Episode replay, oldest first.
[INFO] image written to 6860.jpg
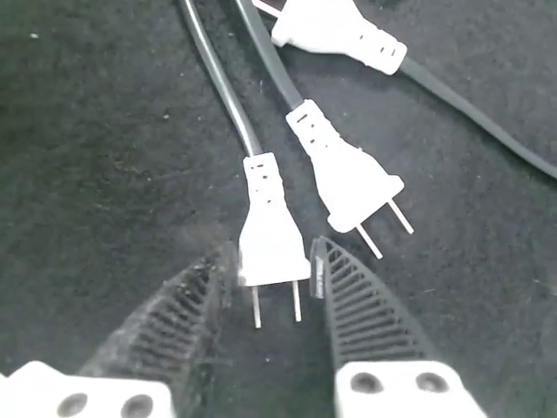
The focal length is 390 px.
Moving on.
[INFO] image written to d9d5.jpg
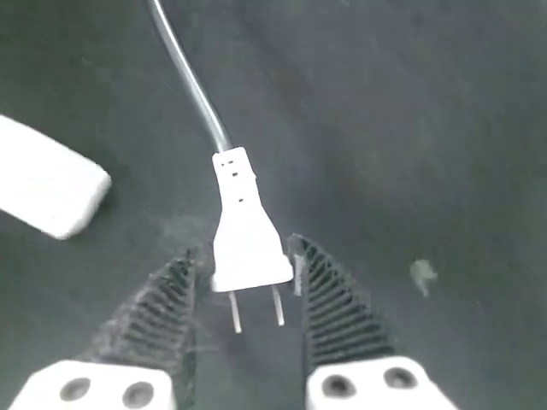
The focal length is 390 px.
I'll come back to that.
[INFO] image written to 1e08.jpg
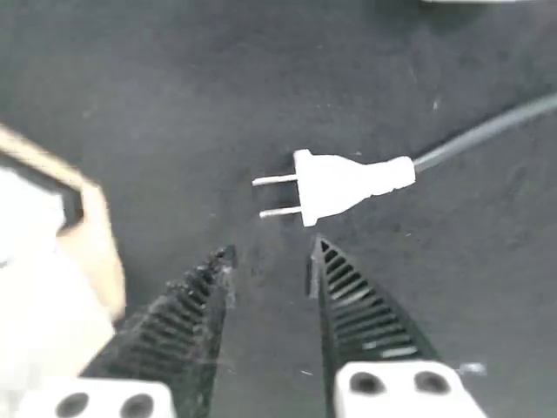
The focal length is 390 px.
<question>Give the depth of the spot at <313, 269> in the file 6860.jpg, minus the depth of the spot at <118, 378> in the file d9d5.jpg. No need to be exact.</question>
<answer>41 millimetres</answer>
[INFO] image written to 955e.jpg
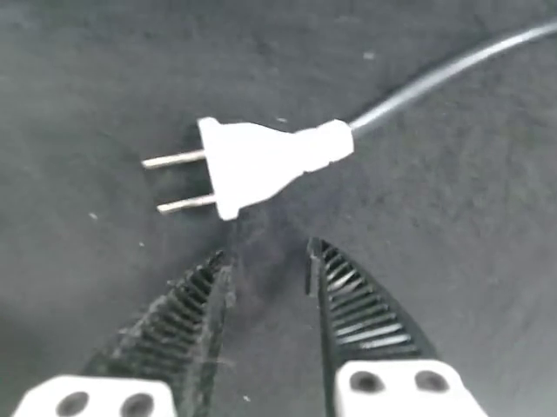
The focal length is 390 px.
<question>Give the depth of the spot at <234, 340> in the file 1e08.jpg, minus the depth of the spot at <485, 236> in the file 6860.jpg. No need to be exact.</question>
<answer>34 millimetres</answer>
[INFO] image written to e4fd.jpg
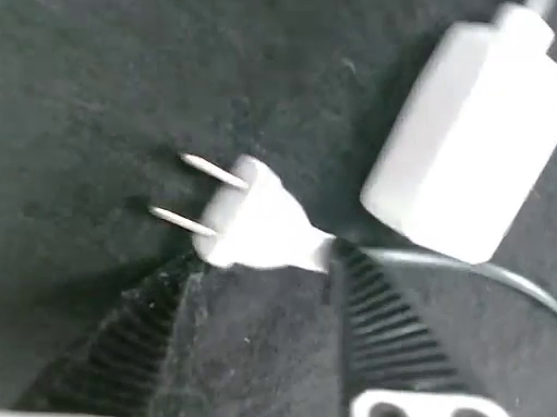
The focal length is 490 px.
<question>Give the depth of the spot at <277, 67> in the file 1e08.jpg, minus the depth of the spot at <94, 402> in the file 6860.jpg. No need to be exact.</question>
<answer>50 millimetres</answer>
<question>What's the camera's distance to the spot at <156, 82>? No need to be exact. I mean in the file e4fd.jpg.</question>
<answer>about 94 millimetres</answer>
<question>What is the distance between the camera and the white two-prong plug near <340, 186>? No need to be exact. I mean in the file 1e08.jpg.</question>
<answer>about 139 millimetres</answer>
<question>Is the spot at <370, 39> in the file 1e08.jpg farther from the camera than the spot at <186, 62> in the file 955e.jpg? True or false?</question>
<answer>true</answer>
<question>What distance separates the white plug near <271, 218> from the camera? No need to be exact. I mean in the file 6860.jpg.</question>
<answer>about 117 millimetres</answer>
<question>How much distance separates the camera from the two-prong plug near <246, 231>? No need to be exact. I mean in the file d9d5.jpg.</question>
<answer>about 122 millimetres</answer>
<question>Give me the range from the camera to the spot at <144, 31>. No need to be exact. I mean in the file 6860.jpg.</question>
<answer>about 118 millimetres</answer>
